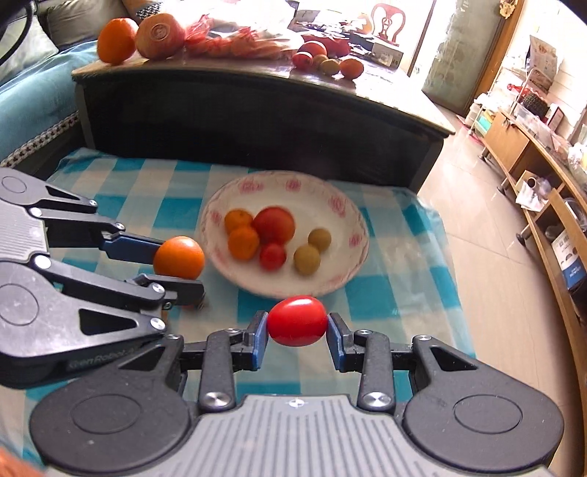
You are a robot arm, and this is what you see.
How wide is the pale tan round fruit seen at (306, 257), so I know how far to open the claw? Something like 2.6 centimeters.
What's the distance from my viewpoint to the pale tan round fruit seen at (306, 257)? About 26.1 centimeters from the camera.
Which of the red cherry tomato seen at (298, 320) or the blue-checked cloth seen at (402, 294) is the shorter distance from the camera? The red cherry tomato sits closer.
